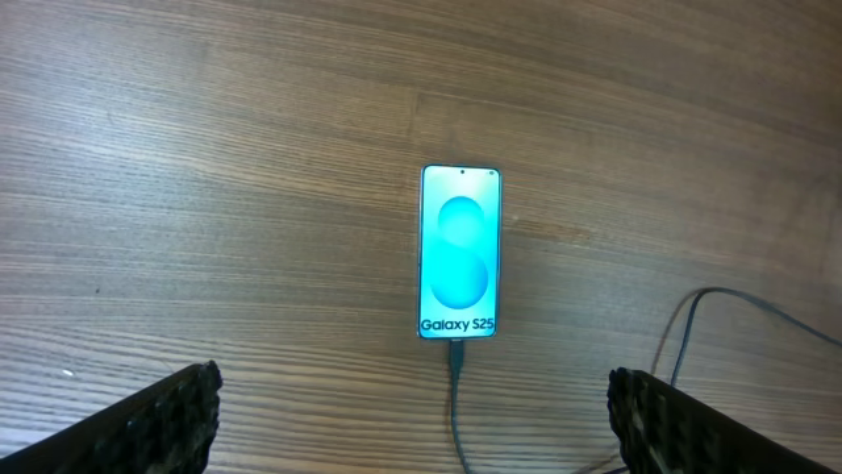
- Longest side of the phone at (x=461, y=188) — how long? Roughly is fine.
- I make the phone at (x=461, y=188) about 6 inches.
